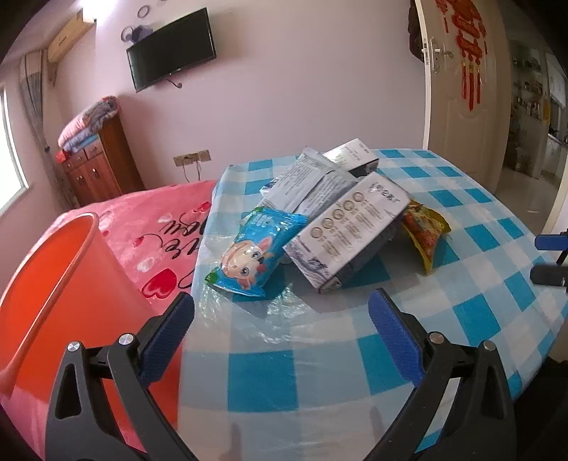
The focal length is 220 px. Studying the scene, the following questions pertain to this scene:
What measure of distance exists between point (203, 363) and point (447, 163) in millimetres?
662

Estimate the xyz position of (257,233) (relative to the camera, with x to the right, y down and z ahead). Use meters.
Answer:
(-0.025, 0.002, 0.232)

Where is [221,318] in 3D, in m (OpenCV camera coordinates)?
(-0.058, 0.086, 0.197)

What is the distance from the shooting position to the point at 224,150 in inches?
61.03

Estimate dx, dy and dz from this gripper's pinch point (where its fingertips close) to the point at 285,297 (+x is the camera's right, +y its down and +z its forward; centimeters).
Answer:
(0.5, 3.1, 8.1)

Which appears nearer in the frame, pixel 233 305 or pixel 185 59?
pixel 233 305

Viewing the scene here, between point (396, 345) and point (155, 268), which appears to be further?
point (155, 268)

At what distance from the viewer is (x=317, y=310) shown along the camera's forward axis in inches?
7.73

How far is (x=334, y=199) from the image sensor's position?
0.793 ft

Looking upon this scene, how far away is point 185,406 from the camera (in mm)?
125

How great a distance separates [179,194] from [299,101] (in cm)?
106.0

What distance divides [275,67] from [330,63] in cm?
36.2

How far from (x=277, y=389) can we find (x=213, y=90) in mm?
1644

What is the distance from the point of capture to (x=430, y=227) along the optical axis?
0.204 meters

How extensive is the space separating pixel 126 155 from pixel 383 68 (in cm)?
218.0

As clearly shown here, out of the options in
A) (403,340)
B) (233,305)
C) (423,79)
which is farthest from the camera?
(423,79)

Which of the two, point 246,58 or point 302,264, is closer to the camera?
point 302,264

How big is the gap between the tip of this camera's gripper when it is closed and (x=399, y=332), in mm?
76

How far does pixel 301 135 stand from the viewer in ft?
4.696

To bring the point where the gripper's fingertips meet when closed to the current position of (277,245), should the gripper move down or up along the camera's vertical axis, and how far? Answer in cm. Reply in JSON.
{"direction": "up", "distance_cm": 2.1}

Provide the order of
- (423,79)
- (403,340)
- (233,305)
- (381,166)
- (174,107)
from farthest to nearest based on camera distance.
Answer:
(174,107) > (423,79) > (381,166) > (233,305) > (403,340)

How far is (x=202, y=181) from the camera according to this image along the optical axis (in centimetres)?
73.2

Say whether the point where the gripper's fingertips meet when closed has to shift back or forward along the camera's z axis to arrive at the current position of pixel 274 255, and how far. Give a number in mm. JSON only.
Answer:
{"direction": "forward", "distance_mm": 83}

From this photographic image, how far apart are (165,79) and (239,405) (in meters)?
1.852

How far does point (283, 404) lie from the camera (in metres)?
0.129

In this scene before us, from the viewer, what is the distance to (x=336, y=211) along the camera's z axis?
0.193 metres

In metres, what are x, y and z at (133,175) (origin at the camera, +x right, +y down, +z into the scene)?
(-1.376, -0.531, 1.648)
